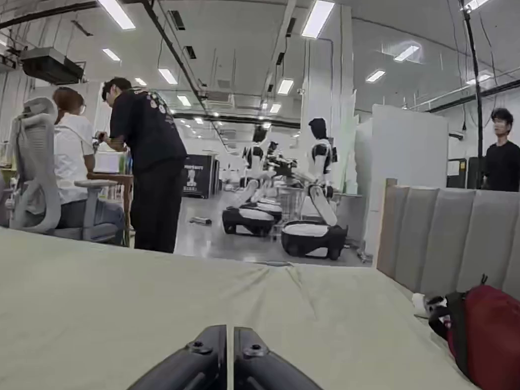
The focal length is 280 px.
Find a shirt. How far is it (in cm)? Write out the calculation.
Position in the image: (142, 119)
Edges: (123, 137), (172, 117)
Apparent size = √((172 − 123)² + (137 − 117)²) = 53 px
Real size ≈ 32.5 cm
Depth = focal length × real size ÷ apparent size = 280 × 32.5 ÷ 53 = 171.7 cm
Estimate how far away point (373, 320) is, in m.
0.618
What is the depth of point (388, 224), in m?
1.009
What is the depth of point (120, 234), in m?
1.658
